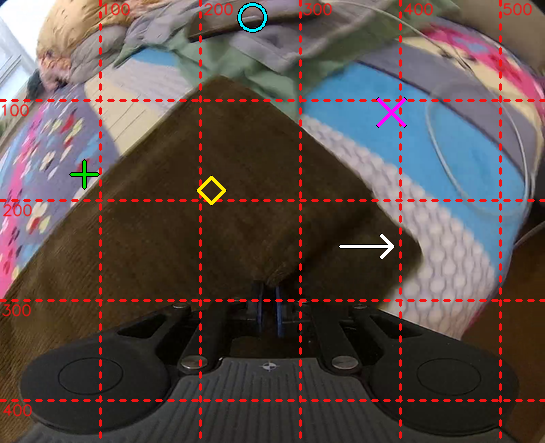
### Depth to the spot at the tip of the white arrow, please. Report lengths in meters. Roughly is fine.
0.15 m

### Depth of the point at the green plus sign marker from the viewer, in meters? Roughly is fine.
0.32 m

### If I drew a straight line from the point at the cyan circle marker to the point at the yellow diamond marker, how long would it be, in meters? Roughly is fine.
0.22 m

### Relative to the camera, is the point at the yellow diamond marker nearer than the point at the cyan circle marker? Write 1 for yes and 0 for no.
1

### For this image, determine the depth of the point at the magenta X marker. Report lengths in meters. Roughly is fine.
0.22 m

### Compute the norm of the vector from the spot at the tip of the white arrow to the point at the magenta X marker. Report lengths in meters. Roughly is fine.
0.15 m

